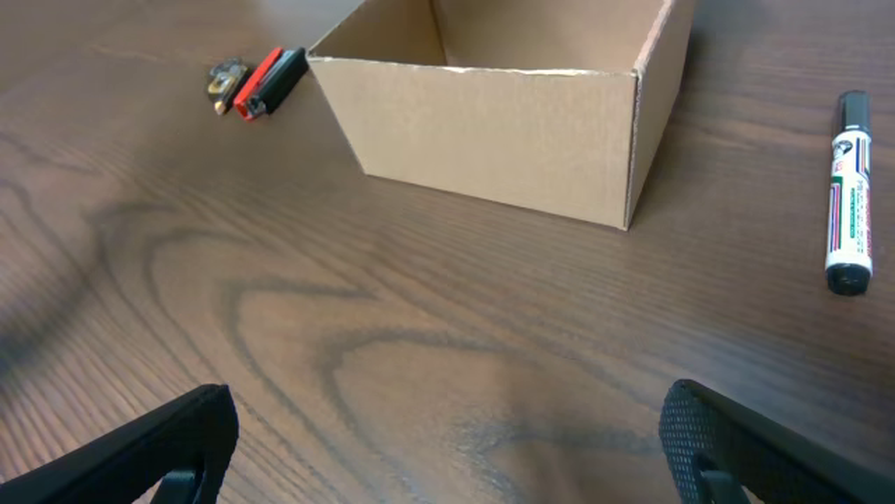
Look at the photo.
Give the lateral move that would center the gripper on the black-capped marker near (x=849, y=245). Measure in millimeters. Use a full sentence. The left/right gap between the gripper fingers and the black-capped marker near (x=849, y=245) measures 183 mm to the right.
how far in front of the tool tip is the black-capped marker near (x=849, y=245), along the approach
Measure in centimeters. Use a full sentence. Moving straight along its axis, the tool tip reaches the level of the black-capped marker near (x=849, y=245) after 11.5 cm.
